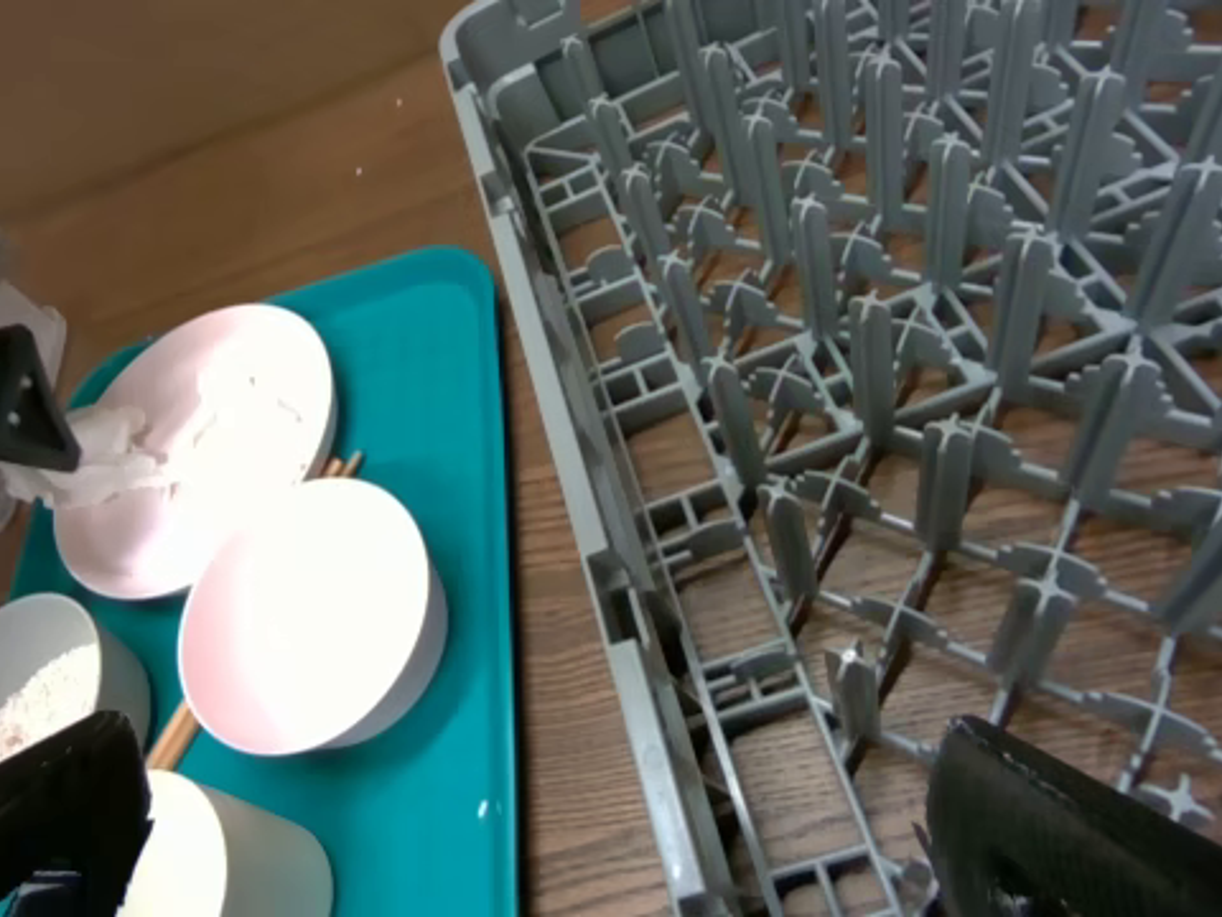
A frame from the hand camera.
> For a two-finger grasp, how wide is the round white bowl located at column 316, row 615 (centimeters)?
11.5cm
